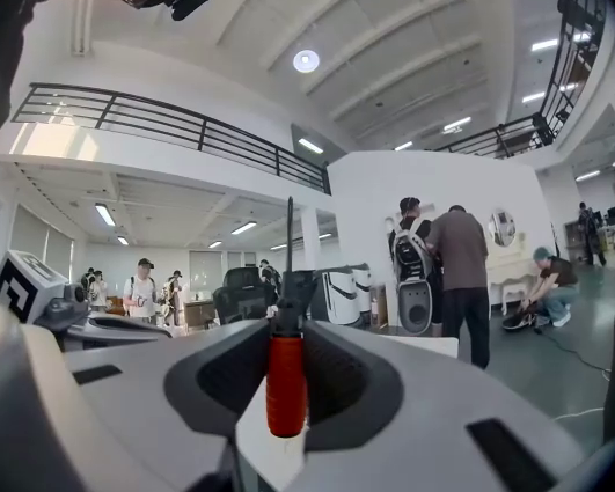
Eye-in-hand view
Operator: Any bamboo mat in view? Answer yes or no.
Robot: no
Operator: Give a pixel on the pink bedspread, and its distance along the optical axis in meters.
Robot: I'd need a view that shows the pink bedspread, and this one doesn't.
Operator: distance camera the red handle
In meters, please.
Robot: 0.09 m
